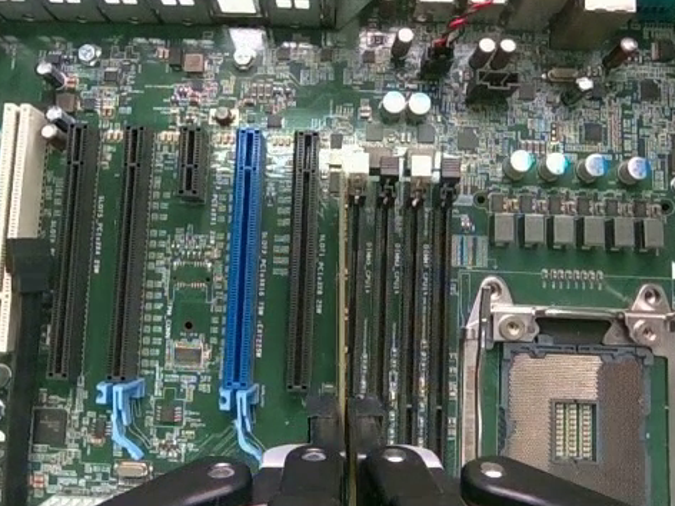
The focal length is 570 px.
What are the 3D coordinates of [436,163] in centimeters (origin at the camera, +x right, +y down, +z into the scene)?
(3.6, -3.2, 20.4)

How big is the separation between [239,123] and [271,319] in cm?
7.3

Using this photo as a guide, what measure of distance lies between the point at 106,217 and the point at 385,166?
102mm

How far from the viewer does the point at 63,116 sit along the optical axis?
19.5 centimetres

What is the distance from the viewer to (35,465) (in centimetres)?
19.4

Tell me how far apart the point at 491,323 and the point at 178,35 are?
0.156 metres

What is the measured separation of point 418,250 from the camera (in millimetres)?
199

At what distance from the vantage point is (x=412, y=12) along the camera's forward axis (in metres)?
0.205

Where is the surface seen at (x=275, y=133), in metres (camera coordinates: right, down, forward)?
(-0.023, -0.044, 0.205)

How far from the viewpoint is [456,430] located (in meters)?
0.196

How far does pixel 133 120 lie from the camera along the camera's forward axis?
0.672 feet

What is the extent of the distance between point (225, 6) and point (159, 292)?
10.5 cm

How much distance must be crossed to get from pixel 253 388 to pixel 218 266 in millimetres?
45

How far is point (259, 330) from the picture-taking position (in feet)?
0.653

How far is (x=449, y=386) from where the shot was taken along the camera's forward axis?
0.197 meters

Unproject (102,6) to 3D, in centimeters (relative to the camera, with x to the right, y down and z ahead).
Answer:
(-8.5, -8.9, 19.6)

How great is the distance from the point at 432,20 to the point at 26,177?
156mm

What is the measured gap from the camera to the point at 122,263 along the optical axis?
0.194m
